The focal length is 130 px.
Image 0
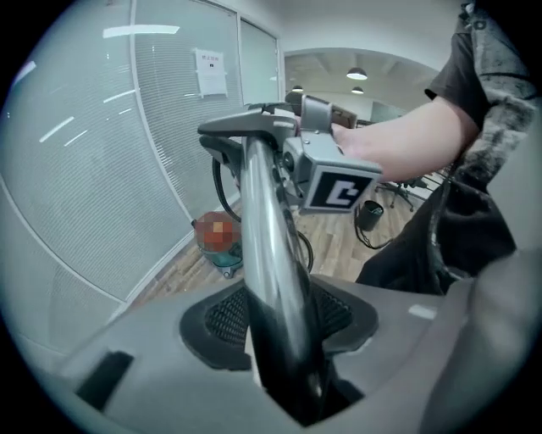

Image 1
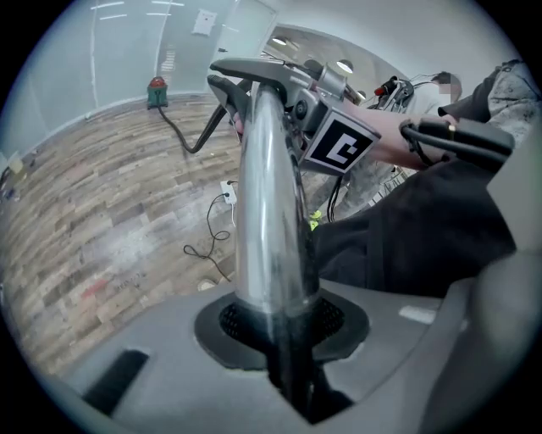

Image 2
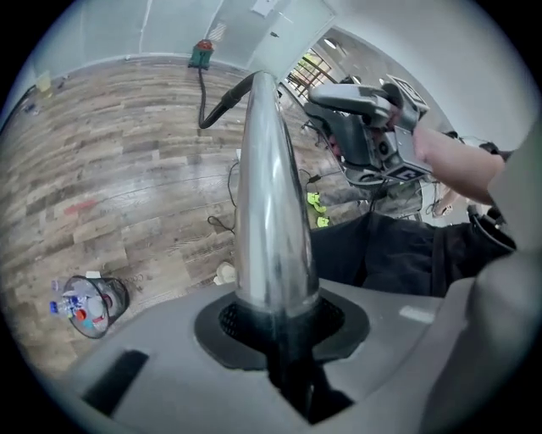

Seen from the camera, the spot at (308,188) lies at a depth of 139.2 centimetres.
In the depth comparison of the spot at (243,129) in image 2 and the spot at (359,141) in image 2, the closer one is the spot at (359,141) in image 2.
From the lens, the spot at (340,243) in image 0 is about 111.7 centimetres away.
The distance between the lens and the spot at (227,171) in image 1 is 116.5 centimetres.
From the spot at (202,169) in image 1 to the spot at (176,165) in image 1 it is 23.8 centimetres.
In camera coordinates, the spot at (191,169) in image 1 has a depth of 98.8 centimetres.
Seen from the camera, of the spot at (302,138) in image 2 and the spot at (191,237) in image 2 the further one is the spot at (302,138) in image 2.
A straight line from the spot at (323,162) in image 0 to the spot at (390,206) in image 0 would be 208.0 centimetres long.
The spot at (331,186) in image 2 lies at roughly 171.3 centimetres from the camera.
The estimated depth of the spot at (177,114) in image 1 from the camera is 128.3 centimetres.
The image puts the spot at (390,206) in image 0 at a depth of 144.8 centimetres.
